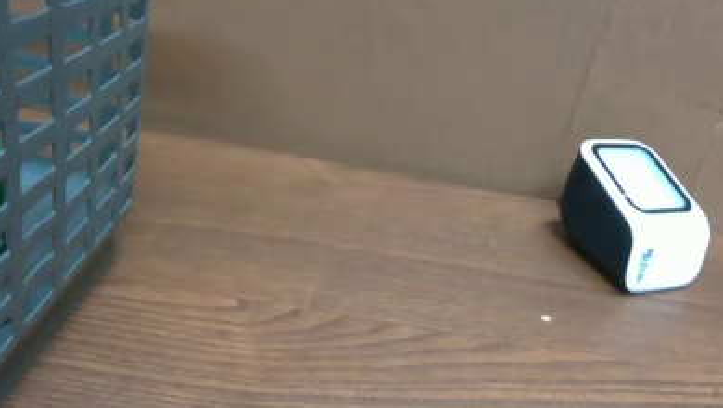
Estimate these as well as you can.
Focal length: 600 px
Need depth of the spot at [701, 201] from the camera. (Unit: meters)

Around 0.616 meters

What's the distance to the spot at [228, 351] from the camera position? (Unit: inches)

Around 13.9 inches

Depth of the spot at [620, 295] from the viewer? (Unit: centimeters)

Around 47.2 centimeters

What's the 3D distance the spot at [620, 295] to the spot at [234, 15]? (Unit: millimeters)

Around 430 millimeters

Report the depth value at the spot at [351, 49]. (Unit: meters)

Around 0.593 meters

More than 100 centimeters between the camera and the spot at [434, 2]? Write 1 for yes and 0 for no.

0

